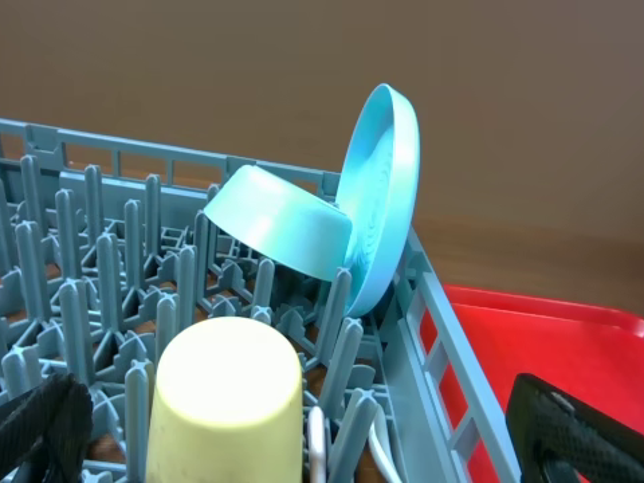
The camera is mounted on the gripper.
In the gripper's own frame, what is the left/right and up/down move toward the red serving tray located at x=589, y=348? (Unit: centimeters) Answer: right: 27.3 cm; down: 19.6 cm
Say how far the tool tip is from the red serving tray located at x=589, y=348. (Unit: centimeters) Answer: 42.1 cm
